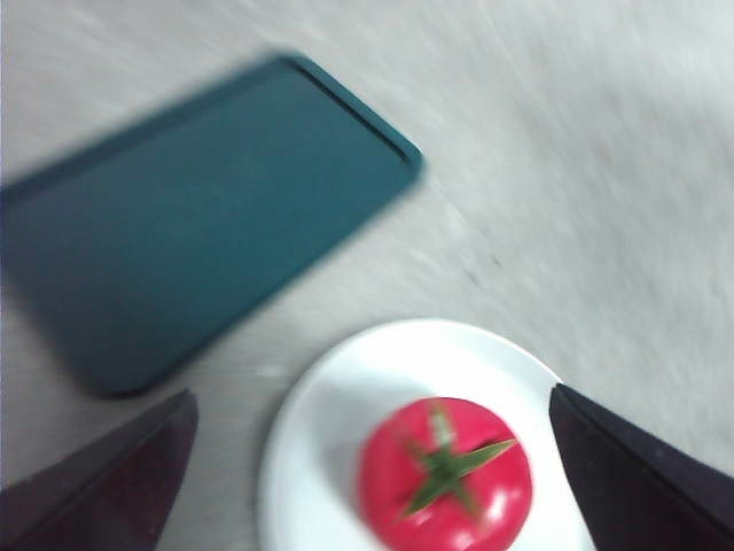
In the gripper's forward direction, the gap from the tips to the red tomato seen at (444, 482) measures 0.072 m.
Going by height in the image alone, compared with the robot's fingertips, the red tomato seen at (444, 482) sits lower.
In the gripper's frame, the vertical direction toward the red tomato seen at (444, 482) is down.
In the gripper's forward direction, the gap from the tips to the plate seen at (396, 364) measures 0.162 m.
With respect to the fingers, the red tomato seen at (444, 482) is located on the right.
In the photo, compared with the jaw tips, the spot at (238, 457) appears lower.
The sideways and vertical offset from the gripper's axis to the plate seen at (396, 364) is 0.011 m to the right and 0.084 m down.
